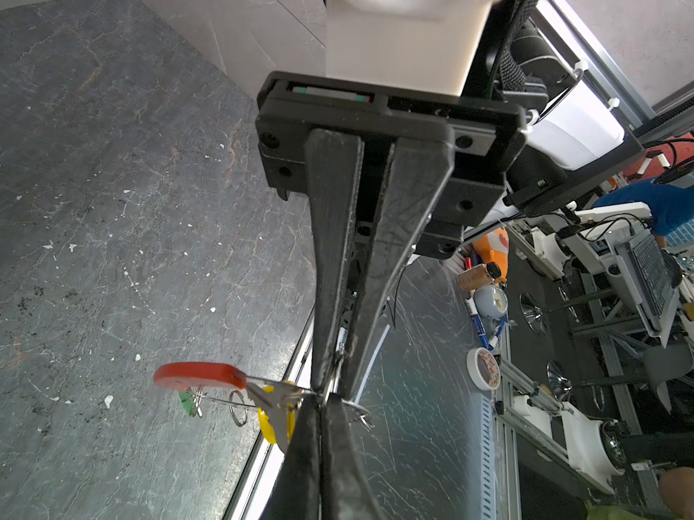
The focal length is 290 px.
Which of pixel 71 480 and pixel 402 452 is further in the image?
pixel 402 452

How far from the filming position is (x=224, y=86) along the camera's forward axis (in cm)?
64.6

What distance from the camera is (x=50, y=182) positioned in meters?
0.38

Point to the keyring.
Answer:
(283, 390)

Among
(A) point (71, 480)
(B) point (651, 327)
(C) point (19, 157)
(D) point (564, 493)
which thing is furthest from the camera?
(D) point (564, 493)

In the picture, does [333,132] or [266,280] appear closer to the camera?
[333,132]

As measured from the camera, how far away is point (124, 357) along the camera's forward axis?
35.9cm

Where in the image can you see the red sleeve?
(199, 376)

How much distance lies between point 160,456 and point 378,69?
1.472 ft

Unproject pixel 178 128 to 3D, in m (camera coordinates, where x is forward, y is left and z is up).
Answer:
(0.533, 0.330, 0.242)

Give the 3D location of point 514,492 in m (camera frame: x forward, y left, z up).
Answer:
(0.681, -0.355, -0.464)

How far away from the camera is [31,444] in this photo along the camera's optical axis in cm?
28.8

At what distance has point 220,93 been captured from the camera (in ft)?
2.07

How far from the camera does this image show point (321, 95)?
0.10 meters

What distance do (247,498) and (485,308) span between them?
0.69 m

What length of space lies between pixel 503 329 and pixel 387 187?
95.5 cm

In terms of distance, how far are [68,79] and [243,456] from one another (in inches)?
24.89

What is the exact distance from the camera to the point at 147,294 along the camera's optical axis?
0.40 m

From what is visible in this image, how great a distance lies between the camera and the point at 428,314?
0.74m
